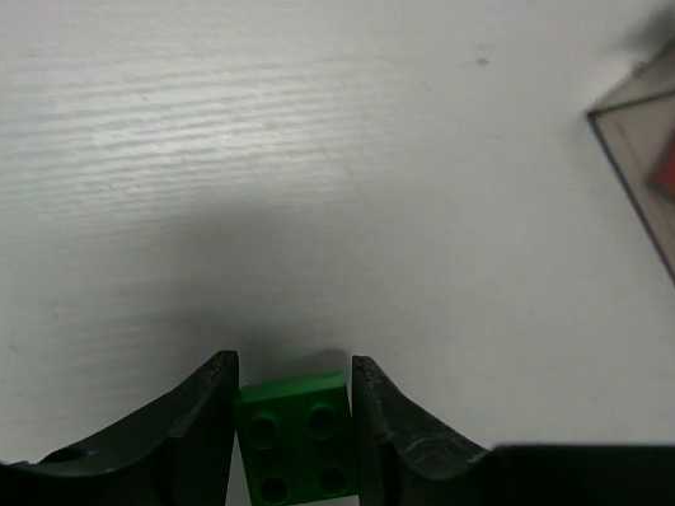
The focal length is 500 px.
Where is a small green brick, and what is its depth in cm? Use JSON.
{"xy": [293, 422], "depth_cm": 13.2}
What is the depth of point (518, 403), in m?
0.178
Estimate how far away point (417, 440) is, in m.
0.083
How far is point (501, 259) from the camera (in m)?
0.166
